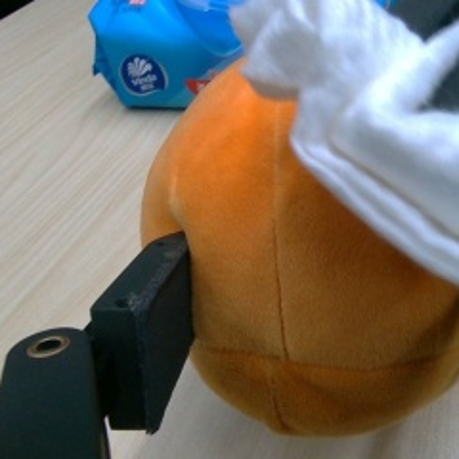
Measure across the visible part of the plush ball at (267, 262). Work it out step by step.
Actual span ≈ 7.5 cm
Edge pixels: (162, 148), (407, 414)
Span in pixels = √((407 − 162)² + (414 − 148)²) = 362 px
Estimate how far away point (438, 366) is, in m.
0.083
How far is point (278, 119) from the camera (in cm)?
7.1
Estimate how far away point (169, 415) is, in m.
0.166
